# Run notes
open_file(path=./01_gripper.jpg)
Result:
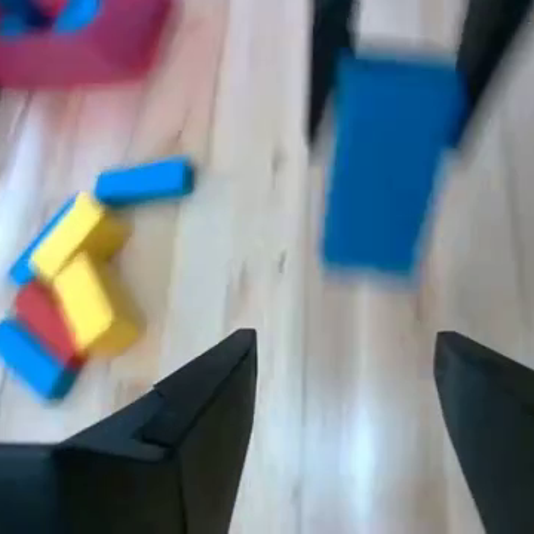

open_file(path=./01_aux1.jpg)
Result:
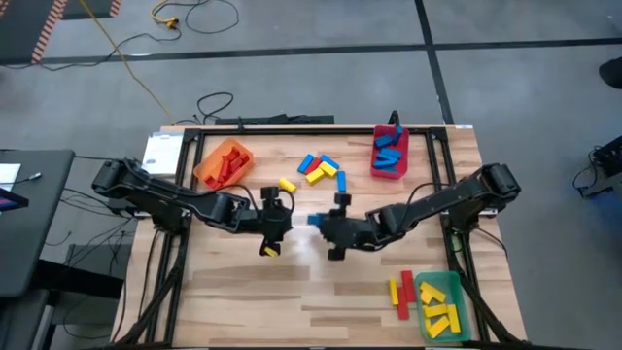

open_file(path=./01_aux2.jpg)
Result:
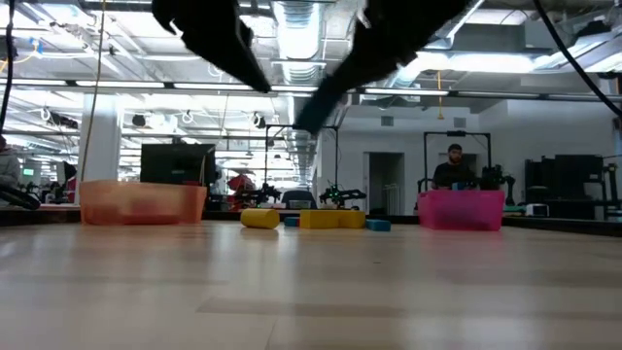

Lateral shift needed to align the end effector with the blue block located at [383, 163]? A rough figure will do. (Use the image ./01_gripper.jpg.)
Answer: Right by 1 cm
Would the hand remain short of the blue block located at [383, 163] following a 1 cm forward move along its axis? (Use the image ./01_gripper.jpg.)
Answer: Yes
